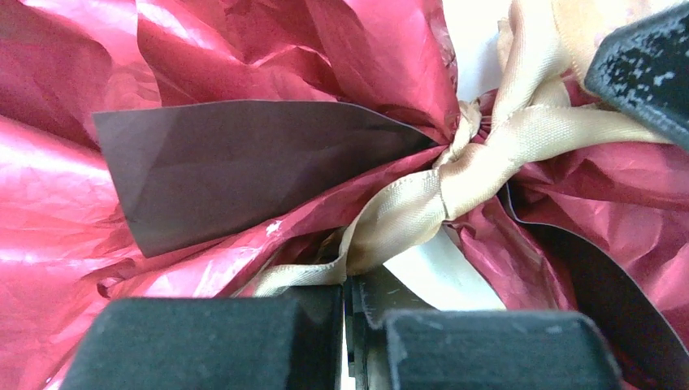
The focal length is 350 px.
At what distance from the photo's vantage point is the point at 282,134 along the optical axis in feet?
0.261

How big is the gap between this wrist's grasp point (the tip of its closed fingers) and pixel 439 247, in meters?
0.039

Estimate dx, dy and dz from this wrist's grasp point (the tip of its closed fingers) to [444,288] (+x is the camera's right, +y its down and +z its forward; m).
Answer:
(0.040, 0.021, 0.002)

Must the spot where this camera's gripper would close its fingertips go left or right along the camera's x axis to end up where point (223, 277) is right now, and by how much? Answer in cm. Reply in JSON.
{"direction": "left", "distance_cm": 3.0}

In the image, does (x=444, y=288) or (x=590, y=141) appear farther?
(x=444, y=288)

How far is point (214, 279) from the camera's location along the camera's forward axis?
0.272ft

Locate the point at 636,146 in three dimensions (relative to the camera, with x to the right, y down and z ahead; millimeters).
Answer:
(67, -11, 81)

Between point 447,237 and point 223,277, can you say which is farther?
point 447,237

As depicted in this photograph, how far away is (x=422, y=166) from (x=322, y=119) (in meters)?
0.029

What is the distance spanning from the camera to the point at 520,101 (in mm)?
84

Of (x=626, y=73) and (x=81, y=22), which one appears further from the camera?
(x=81, y=22)

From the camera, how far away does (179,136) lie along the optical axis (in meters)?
0.072

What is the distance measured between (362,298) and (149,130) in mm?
57

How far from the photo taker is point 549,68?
0.084 m

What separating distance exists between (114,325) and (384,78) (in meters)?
0.074

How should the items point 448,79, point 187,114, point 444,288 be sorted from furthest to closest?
point 444,288
point 448,79
point 187,114

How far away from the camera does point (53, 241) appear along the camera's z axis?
0.329 ft

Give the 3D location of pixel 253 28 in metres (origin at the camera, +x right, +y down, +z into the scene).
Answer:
(-0.028, -0.047, 0.099)

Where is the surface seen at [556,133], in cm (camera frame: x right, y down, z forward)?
(4.7, -1.4, 7.8)

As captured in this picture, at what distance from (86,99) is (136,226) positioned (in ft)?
0.164

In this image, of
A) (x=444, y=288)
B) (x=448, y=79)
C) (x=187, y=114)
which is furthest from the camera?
(x=444, y=288)

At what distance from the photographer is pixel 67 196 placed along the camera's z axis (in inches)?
3.72

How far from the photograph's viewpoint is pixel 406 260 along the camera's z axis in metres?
0.155

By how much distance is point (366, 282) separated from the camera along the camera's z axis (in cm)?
9.1

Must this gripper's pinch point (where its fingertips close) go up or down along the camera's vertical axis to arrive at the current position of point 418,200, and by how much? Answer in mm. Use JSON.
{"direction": "up", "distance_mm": 18}

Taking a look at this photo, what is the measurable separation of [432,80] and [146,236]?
0.256ft
